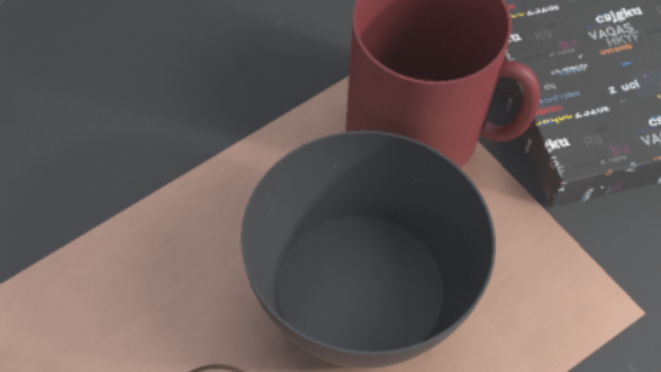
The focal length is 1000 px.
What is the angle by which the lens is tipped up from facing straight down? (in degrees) 32°.
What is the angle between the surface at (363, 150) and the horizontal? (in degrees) 80°.
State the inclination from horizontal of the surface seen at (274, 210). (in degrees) 74°.
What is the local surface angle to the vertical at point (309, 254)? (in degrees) 90°.
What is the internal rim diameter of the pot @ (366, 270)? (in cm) 14.4 centimeters.
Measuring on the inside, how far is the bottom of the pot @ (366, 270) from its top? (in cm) 6.9 centimeters.
